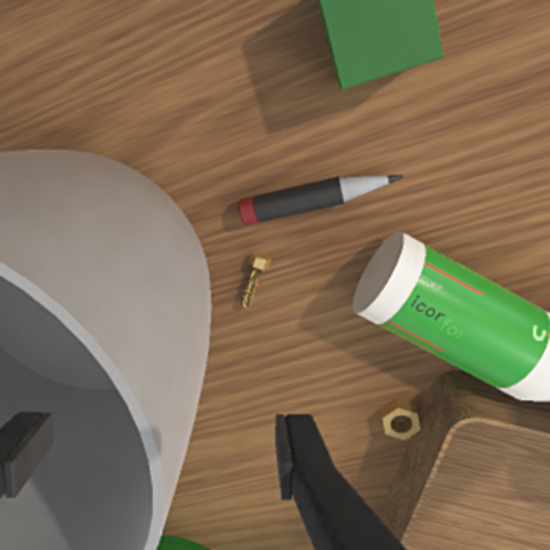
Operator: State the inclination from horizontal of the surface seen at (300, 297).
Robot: 0 degrees
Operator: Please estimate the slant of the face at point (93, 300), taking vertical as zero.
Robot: 0 degrees
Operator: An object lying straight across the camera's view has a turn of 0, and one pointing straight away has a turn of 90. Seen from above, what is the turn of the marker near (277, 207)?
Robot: 14 degrees
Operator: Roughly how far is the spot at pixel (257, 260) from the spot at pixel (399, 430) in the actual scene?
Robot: 6.8 in
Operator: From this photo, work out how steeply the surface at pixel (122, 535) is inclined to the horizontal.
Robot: 89 degrees
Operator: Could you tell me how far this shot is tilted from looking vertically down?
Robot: 23 degrees
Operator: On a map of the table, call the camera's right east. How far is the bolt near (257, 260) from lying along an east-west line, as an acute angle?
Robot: 72 degrees
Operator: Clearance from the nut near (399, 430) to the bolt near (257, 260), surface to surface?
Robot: 5.2 in
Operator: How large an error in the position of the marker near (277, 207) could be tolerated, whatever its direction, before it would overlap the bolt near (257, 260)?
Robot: 0.9 in
